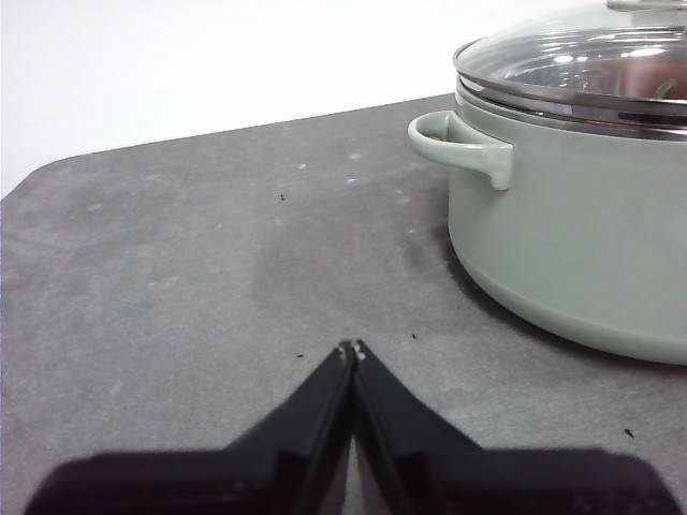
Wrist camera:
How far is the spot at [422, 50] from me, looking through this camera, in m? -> 0.757 meters.
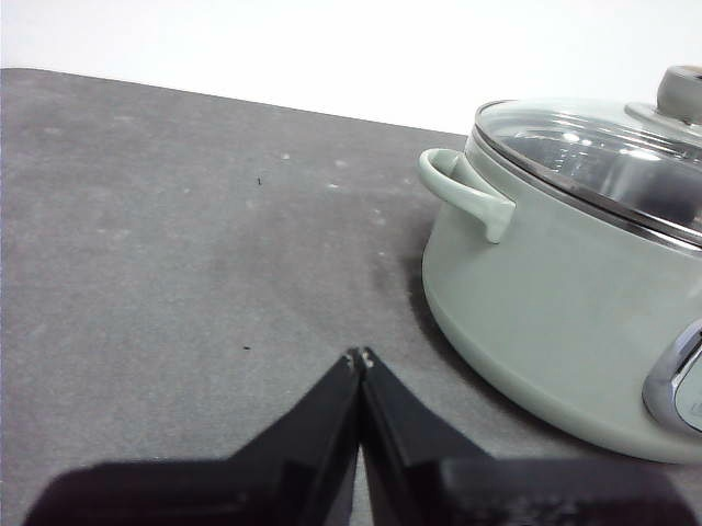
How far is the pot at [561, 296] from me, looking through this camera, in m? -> 0.246 meters.
